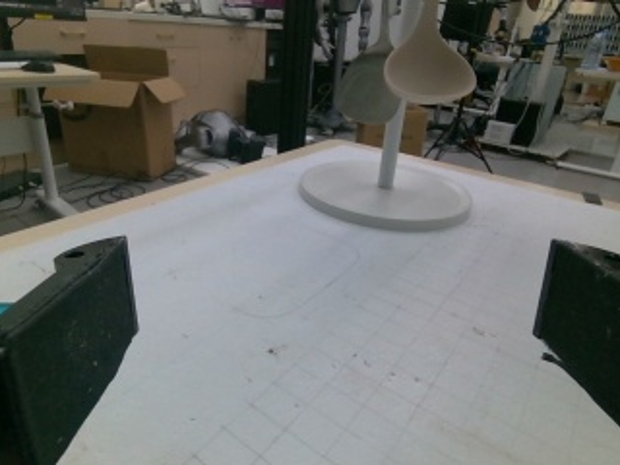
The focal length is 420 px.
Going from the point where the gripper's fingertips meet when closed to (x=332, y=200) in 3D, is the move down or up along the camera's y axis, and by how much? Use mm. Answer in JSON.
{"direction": "up", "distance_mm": 43}

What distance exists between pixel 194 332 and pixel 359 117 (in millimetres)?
293

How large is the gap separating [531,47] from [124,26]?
3236mm

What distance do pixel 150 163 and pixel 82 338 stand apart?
231.1 cm

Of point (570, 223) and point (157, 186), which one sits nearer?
point (570, 223)

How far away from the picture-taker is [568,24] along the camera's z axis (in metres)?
3.60

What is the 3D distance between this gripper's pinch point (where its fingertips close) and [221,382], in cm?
15.4

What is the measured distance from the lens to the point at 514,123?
3424 mm

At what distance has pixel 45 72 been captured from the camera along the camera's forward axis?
51.85 inches

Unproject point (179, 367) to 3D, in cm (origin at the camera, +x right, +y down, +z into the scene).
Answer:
(-7.7, 7.9, 24.3)

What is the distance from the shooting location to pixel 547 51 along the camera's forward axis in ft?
10.98

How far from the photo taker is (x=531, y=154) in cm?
339.9

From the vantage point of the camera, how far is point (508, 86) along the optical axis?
359.0 centimetres

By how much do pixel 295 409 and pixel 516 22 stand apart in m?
4.48

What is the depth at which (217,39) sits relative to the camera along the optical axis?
299.6 cm

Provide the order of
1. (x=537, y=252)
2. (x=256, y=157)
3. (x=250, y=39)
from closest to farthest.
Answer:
(x=537, y=252), (x=256, y=157), (x=250, y=39)

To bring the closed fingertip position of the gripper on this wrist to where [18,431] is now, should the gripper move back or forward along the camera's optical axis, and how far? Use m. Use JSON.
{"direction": "back", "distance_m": 0.061}

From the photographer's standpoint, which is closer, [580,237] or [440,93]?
[440,93]

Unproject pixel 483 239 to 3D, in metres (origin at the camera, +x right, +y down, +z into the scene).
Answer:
(0.177, 0.007, 0.438)

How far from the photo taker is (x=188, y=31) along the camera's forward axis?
2.78m

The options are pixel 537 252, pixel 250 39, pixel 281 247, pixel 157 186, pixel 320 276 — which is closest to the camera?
pixel 320 276

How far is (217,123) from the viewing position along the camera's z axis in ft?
8.33

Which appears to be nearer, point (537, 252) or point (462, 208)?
point (537, 252)

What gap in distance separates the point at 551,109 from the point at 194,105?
2856 mm

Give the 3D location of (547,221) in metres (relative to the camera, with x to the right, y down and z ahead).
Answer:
(0.275, -0.012, 0.498)

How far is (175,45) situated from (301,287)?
2.85m

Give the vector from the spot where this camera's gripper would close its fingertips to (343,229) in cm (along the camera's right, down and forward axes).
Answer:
(2.9, -1.0, 31.6)
